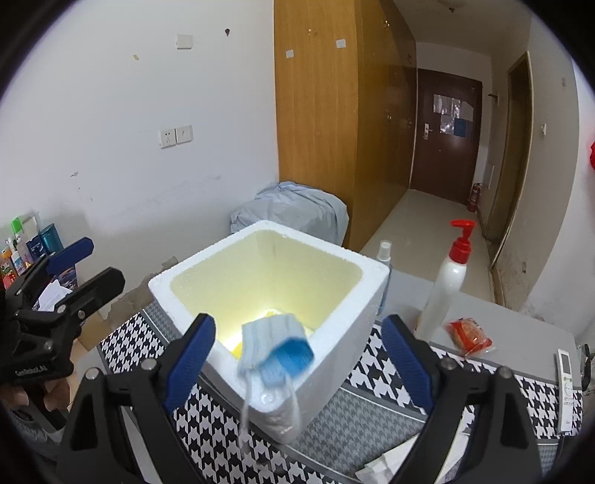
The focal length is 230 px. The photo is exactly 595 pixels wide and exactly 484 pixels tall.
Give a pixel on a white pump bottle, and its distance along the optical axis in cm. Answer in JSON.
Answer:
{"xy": [446, 283], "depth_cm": 23.8}

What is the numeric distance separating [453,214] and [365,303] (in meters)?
3.16

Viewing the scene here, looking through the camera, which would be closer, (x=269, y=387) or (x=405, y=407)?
(x=269, y=387)

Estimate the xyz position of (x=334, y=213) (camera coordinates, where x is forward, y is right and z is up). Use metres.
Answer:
(1.325, 0.219, 0.233)

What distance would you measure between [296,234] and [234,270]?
8.6 centimetres

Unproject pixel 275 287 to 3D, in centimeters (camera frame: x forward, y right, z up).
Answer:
(32.3, -3.1, -4.9)

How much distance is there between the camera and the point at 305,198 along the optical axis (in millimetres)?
1384

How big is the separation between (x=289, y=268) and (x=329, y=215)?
41.67 inches

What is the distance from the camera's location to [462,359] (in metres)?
0.26

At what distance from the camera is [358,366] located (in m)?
0.28

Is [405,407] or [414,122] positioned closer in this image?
[405,407]

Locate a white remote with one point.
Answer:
(567, 387)

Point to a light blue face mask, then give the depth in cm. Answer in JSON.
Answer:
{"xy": [275, 350], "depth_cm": 13.0}

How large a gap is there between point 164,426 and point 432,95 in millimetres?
3880

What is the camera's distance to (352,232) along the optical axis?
1540 mm

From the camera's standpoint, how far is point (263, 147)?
138.2 centimetres

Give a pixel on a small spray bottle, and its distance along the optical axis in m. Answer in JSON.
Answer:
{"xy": [385, 253], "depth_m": 0.312}

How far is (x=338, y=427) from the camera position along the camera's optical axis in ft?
0.69

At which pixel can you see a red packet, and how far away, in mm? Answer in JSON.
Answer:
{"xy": [469, 335], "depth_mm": 273}

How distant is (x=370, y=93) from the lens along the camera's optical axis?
1.13 meters

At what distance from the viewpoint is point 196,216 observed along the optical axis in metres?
1.15
